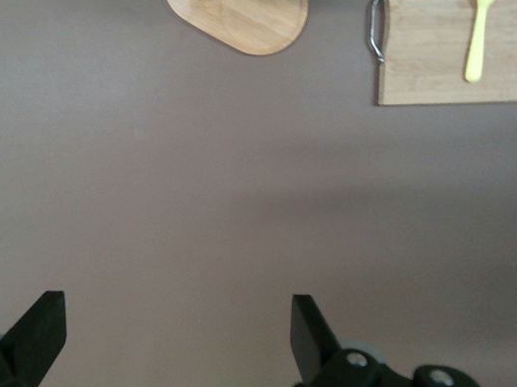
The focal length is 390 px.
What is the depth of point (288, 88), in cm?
58.7
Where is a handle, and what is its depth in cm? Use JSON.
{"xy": [475, 52], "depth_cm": 55.8}
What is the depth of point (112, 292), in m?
0.639
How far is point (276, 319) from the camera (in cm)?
64.7
